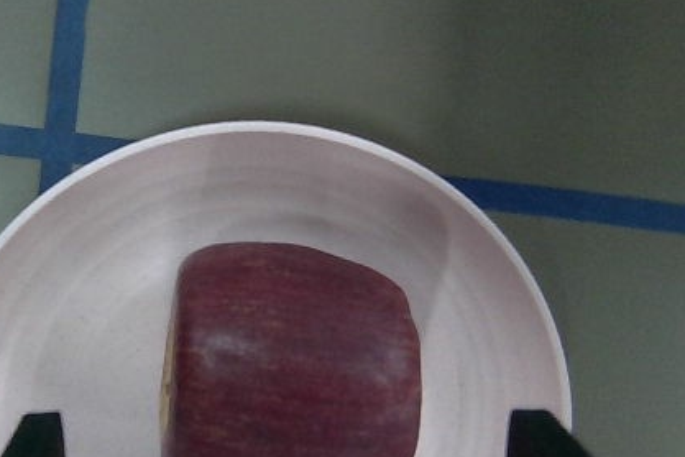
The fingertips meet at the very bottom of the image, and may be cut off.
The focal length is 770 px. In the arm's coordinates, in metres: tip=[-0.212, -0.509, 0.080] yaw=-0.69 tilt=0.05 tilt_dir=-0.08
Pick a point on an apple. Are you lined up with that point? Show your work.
Apple: at (289, 388)
Where the gripper would land: (278, 410)
Gap right in the picture ~ 0.003 m
Gap up in the picture ~ 0.005 m
Picture right, in the arm's axes = (cos(yaw), sin(yaw)) = (cos(-0.69), sin(-0.69)) = (0.771, -0.637)
Picture up, in the arm's axes = (-sin(yaw), cos(yaw)) = (0.637, 0.771)
Move = gap right * picture right + gap up * picture up = 0.003 * (0.771, -0.637) + 0.005 * (0.637, 0.771) = (0.005, 0.002) m
New position = tip + move = (-0.212, -0.509) + (0.005, 0.002) = (-0.207, -0.507) m
Distance to move = sqrt(0.005**2 + 0.002**2) = 0.005 m
Lined up (within 0.02 m)? 0.005 < 0.02, so yes
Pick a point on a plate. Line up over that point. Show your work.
Plate: at (56, 326)
Where the gripper would land: (278, 410)
Gap right in the picture ~ -0.065 m
Gap up in the picture ~ 0.001 m
Picture right, in the arm's axes = (cos(yaw), sin(yaw)) = (cos(-0.69), sin(-0.69)) = (0.771, -0.637)
Picture up, in the arm's axes = (-sin(yaw), cos(yaw)) = (0.637, 0.771)
Move = gap right * picture right + gap up * picture up = -0.065 * (0.771, -0.637) + 0.001 * (0.637, 0.771) = (-0.049, 0.042) m
New position = tip + move = (-0.212, -0.509) + (-0.049, 0.042) = (-0.261, -0.467) m
Distance to move = sqrt((-0.049)**2 + 0.042**2) = 0.065 m
Lined up before the move (within 0.02 m)? 0.065 >= 0.02, so no
